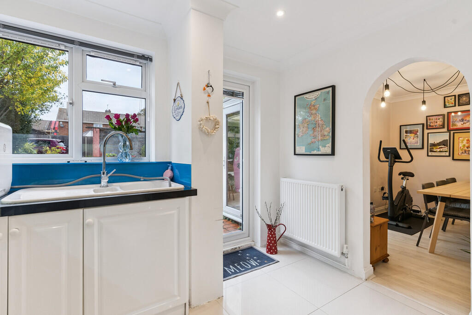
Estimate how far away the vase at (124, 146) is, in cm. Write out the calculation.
Opposite edges: (123, 134), (124, 162)
True span ≈ 23.9 cm
Apparent span = √((124 - 123)² + (162 - 134)²) = 28 px
Focal length ≈ 220 px
Depth = focal length · true span / apparent span = 220 · 23.9 / 28 = 187.8 cm
